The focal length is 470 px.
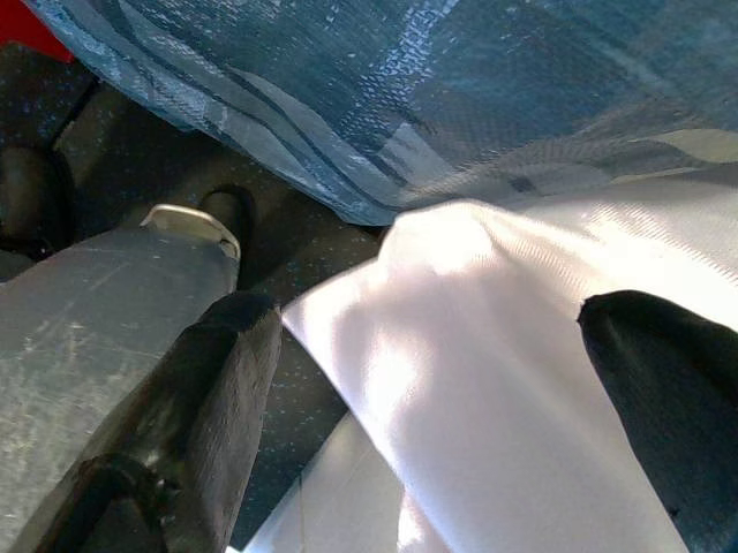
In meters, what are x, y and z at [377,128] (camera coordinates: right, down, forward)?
(0.003, -0.049, 0.160)

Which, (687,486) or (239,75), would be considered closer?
(687,486)

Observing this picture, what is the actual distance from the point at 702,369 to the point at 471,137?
0.301 feet

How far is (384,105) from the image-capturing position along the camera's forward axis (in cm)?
14.2

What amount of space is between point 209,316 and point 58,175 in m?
0.613

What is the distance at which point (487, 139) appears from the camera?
0.449 feet

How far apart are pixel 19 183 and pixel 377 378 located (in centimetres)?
52.9

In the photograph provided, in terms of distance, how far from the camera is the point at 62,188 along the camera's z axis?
567mm

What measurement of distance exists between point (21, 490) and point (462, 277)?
0.581 feet

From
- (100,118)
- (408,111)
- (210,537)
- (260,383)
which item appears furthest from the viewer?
(100,118)

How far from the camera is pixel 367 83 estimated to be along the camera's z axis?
0.441 feet

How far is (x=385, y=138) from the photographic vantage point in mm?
165

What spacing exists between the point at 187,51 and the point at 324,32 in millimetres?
85

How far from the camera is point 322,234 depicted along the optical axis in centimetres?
59.6

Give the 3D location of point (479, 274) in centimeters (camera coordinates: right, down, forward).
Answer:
(5.0, 0.1, 21.6)

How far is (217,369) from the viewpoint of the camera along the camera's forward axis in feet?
0.222

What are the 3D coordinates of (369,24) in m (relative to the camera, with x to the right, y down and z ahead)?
(0.000, -0.060, 0.112)

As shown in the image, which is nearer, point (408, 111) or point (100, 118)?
point (408, 111)

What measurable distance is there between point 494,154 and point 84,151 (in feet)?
1.755

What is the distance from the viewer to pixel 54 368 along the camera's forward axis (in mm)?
98

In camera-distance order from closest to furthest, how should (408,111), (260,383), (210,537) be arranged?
(210,537) < (260,383) < (408,111)

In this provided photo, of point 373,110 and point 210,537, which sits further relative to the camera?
point 373,110

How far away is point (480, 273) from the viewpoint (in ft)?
0.707
